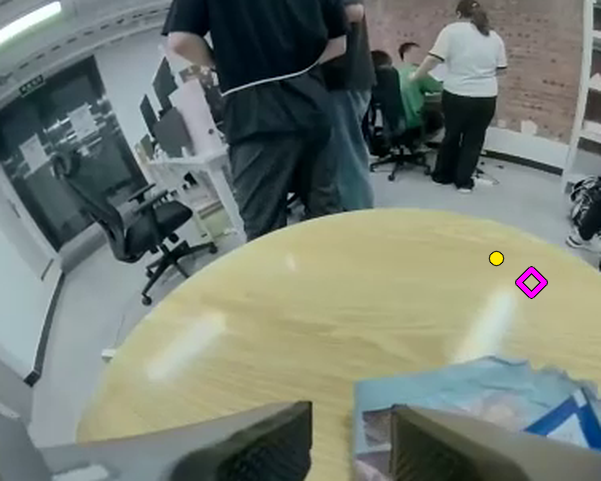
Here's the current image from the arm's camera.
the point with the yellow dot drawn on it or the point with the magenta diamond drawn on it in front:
The point with the magenta diamond drawn on it.
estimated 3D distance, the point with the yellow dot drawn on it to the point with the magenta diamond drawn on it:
45 mm.
